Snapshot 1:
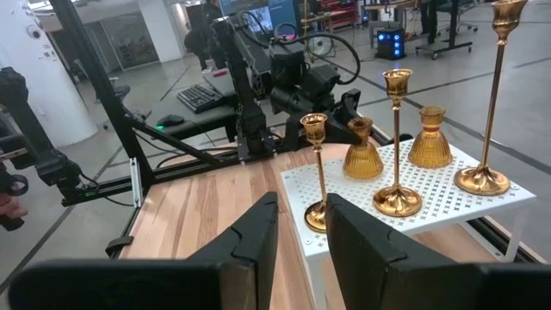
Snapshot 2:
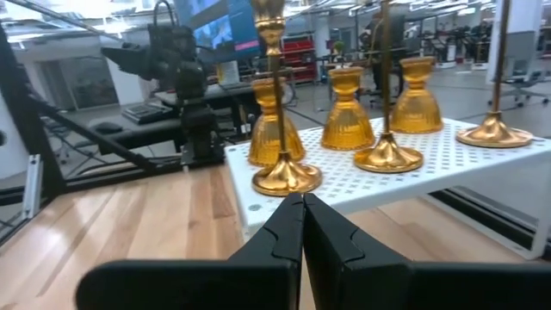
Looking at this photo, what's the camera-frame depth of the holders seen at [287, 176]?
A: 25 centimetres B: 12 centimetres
A: 25 centimetres
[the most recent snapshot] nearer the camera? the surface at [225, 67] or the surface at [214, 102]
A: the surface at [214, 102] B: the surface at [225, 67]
A: the surface at [214, 102]
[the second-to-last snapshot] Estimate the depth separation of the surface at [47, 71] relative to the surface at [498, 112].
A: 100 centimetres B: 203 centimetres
A: 100 centimetres
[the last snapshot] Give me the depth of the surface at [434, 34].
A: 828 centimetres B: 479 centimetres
B: 479 centimetres
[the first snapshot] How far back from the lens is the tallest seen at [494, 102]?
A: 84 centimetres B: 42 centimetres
B: 42 centimetres
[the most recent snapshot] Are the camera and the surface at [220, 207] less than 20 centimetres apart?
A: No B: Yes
A: No
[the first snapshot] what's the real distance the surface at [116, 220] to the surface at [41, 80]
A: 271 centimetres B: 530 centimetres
A: 271 centimetres
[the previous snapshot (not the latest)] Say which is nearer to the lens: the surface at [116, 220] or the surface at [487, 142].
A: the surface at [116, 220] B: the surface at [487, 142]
B: the surface at [487, 142]
